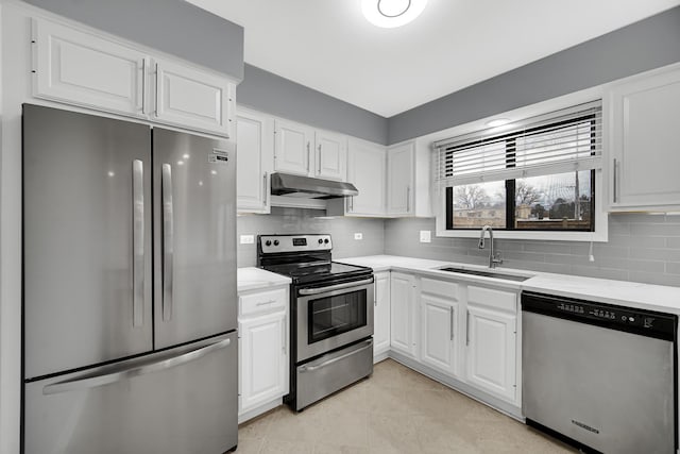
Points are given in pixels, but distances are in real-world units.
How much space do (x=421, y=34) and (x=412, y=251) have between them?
2.22m

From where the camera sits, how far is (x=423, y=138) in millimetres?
3076

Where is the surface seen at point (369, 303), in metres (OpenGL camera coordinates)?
(0.26, -0.68, -2.61)

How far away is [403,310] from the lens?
9.12 ft

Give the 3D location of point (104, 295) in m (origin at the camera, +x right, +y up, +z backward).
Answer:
(-1.07, -0.31, -1.33)

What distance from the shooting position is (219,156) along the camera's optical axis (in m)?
1.67

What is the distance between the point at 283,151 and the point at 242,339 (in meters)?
1.52

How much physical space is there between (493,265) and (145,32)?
305cm

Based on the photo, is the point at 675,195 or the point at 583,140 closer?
the point at 675,195

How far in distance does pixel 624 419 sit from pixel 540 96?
2095 millimetres

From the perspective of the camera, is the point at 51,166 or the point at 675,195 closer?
the point at 51,166

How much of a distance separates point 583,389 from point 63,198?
288 cm

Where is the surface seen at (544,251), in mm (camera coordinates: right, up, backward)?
(1722, -206, -2453)

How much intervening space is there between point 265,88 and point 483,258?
2.52 m

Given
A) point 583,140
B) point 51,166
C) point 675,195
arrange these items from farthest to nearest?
point 583,140 → point 675,195 → point 51,166

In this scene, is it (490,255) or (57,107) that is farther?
(490,255)

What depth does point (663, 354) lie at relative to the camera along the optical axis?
147 cm

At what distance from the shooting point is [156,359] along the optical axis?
4.75 ft

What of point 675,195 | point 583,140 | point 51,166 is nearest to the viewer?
point 51,166

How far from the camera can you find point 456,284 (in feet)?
7.73

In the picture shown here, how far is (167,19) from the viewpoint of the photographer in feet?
5.30

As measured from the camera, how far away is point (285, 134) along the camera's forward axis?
8.27 ft

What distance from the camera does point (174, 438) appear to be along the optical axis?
1.52m
